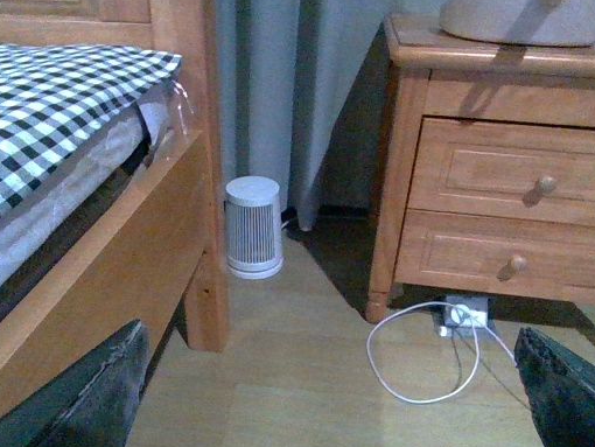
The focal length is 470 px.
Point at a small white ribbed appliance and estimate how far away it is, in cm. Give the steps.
Pixel: (253, 229)
Edge pixels: (252, 175), (255, 279)
Span in pixels = √((255 - 252)² + (279 - 175)²) = 104 px
Actual span ≈ 22.2 cm
Depth = focal length × actual span / span in pixels = 470 × 22.2 / 104 = 100.3 cm
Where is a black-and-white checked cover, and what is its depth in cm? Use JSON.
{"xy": [12, 97], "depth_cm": 33.7}
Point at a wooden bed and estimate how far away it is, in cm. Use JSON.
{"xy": [105, 273], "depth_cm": 35.6}
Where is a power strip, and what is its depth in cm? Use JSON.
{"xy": [464, 313], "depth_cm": 88.7}
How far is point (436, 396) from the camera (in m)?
0.760
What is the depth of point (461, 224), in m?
0.749
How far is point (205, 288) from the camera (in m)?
0.742
